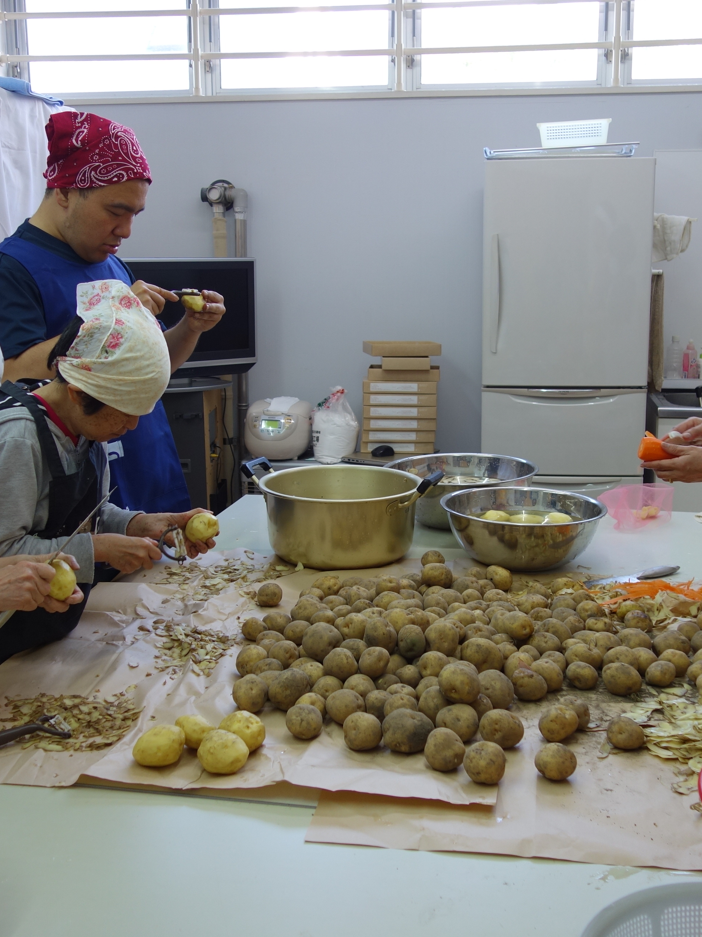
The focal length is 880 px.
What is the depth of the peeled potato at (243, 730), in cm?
135.0
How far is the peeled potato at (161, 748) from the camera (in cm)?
130.2
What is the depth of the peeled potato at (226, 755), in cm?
129.1
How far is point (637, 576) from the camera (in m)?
2.16
